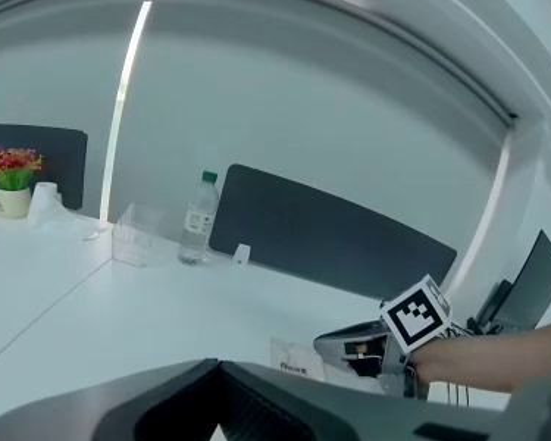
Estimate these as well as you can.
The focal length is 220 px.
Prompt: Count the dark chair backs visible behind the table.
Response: There are two dark chair backs.

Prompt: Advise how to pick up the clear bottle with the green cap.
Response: Grip its body gently and keep it upright.

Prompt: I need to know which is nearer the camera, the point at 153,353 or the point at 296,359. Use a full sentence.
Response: Of the point at 153,353 and the point at 296,359, the lower depth value goes to the point at 153,353.

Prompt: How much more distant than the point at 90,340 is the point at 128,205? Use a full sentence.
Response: The front-to-back separation from the point at 90,340 back to the point at 128,205 is 60.6 centimeters.

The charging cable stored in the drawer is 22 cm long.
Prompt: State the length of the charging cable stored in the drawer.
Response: 22 cm

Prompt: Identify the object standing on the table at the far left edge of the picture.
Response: It is a small pot of red and yellow flowers with green leaves.

